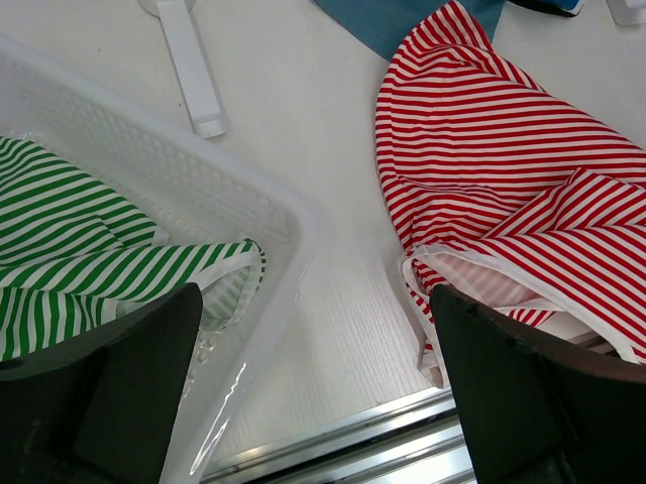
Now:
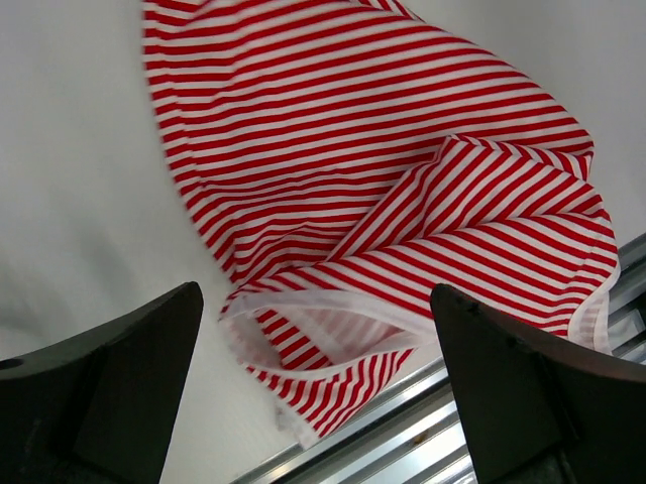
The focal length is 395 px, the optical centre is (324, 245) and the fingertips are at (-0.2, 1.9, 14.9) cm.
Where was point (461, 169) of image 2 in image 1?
[588, 189]
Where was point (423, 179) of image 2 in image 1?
[556, 196]
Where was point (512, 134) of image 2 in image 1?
[622, 178]
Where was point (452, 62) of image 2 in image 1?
[580, 125]
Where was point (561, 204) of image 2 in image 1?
out of view
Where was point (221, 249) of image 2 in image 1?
[403, 221]
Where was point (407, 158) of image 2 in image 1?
[539, 187]
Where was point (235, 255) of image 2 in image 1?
[413, 227]
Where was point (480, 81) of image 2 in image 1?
[599, 139]
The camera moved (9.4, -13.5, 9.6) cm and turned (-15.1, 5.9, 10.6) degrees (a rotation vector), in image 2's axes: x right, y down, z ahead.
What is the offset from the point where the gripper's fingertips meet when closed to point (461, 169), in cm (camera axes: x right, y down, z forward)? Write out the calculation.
In image 1: (588, 189)
Lens distortion: small
Without the rotation = (588, 189) rotated by (15.1, -5.9, -10.6) degrees = (529, 37)
Shift in y = 37 - 169 = -132 px
Pixels from centre = 37 - 245 = -208 px
Depth = (focal length * move down - pixels from centre * move ahead) / shift = (395 * (-13.5) - (-208) * 9.6) / (-132) = (-5332.5 - (-1996.8)) / (-132) = -3335.7 / (-132) = 25.3 cm
Right of the camera = (x - centre x) * depth / focal length = (461 - 324) * 25.3 / 395 = 8.8 cm
Down from the camera = (y - centre y) * depth / focal length = (169 - 245) * 25.3 / 395 = -4.9 cm
Offset = (right, down, depth) - fingertips = (8.8, -4.9, 25.3) - (-0.2, 1.9, 14.9) = (9.0, -6.8, 10.4) cm
Would the fingertips close on that exact spot? no
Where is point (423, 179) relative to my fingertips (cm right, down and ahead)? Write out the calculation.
In image 1: (556, 196)
Lens distortion: small
Without the rotation = (556, 196) rotated by (15.1, -5.9, -10.6) degrees = (498, 49)
Shift in y = 49 - 179 = -130 px
Pixels from centre = 49 - 245 = -196 px
Depth = (focal length * move down - pixels from centre * move ahead) / shift = (395 * (-13.5) - (-196) * 9.6) / (-130) = (-5332.5 - (-1881.6)) / (-130) = -3450.9 / (-130) = 26.5 cm
Right of the camera = (x - centre x) * depth / focal length = (423 - 324) * 26.5 / 395 = 6.6 cm
Down from the camera = (y - centre y) * depth / focal length = (179 - 245) * 26.5 / 395 = -4.4 cm
Offset = (right, down, depth) - fingertips = (6.6, -4.4, 26.5) - (-0.2, 1.9, 14.9) = (6.8, -6.3, 11.6) cm
Would the fingertips close on that exact spot? no
